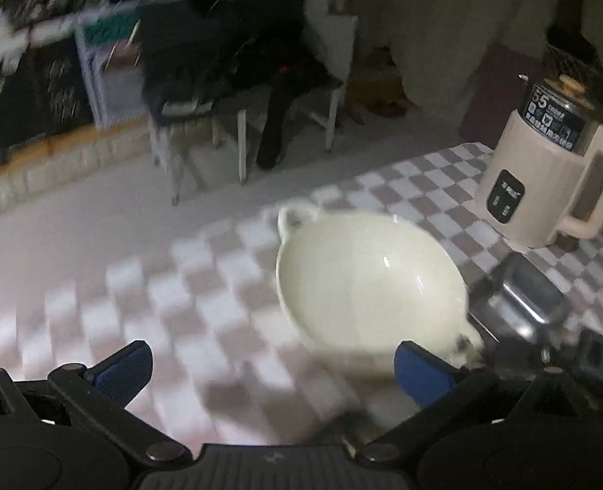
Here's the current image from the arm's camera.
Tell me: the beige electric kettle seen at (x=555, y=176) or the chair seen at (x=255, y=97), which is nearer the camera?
beige electric kettle
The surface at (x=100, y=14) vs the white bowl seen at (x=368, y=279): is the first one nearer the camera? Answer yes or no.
no
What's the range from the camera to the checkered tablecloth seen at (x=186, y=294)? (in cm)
35.7
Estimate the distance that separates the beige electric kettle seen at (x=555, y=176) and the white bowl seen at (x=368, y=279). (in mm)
291
